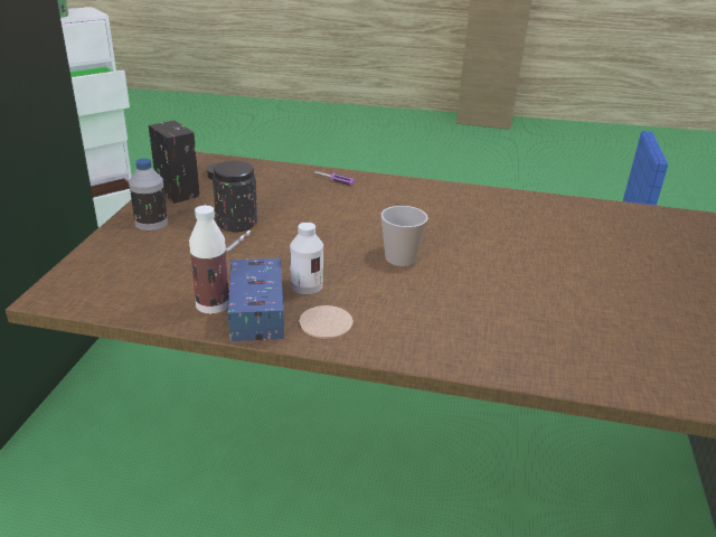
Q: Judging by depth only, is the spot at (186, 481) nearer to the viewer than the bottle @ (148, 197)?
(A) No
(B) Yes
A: A
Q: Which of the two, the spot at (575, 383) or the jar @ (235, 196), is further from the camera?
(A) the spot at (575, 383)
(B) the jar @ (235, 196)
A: B
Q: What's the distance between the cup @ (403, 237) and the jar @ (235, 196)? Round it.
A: 0.4 m
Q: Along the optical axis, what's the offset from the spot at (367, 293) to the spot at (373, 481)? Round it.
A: 0.4 m
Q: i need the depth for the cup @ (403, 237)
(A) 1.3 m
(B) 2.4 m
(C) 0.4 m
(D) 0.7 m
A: A
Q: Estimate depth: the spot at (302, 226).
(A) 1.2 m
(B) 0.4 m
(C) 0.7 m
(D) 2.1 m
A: A
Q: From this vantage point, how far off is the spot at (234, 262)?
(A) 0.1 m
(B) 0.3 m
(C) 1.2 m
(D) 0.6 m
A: C
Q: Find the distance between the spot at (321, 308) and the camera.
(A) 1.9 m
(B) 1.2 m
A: B
